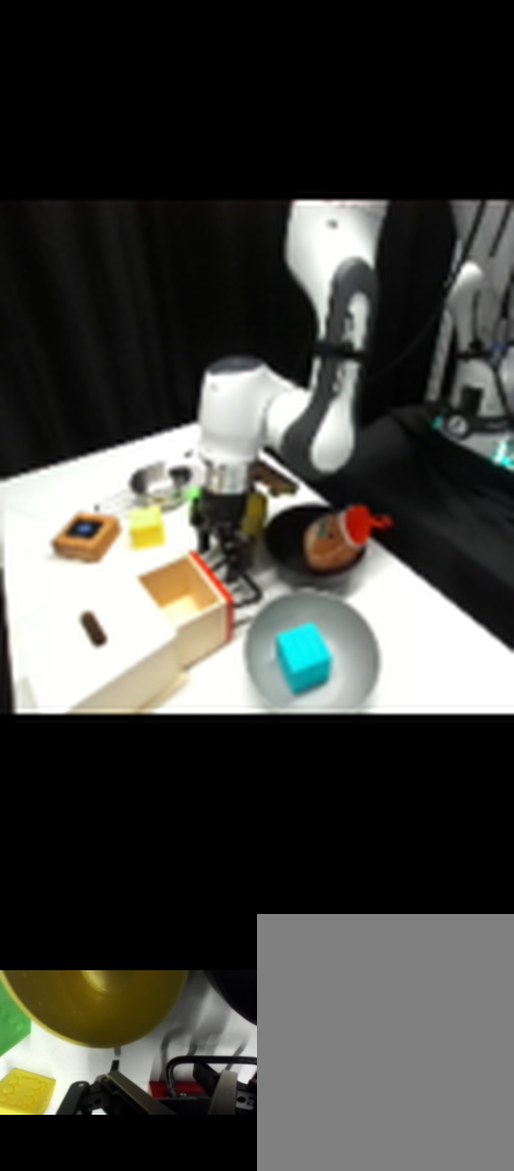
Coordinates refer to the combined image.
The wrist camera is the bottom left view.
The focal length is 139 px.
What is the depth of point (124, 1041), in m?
0.07
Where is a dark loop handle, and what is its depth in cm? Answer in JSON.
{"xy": [192, 1062], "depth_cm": 13.6}
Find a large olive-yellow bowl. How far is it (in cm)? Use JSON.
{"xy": [98, 1006], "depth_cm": 11.5}
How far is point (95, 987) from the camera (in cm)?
13.3
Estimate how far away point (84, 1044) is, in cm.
7.4
